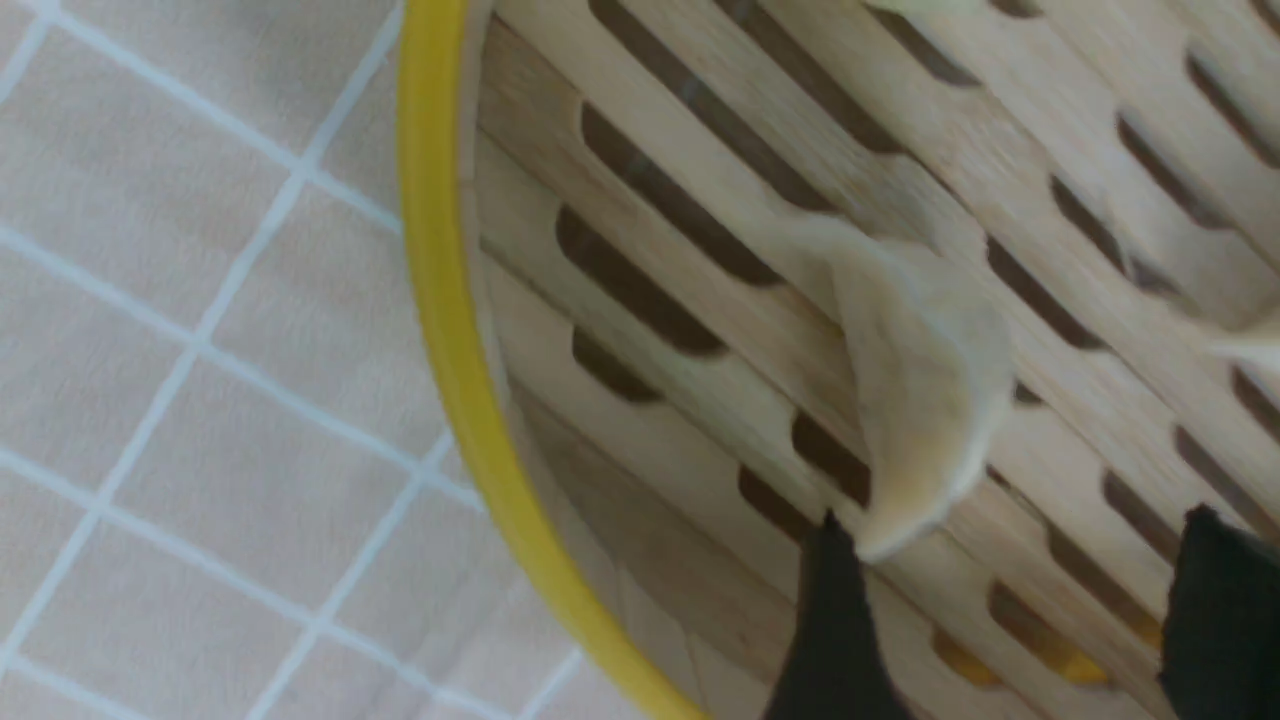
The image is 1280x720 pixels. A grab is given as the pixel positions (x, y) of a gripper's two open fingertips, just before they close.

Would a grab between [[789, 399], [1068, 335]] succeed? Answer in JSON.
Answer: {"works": true}

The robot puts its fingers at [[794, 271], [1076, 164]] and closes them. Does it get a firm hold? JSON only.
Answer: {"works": false, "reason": "slips"}

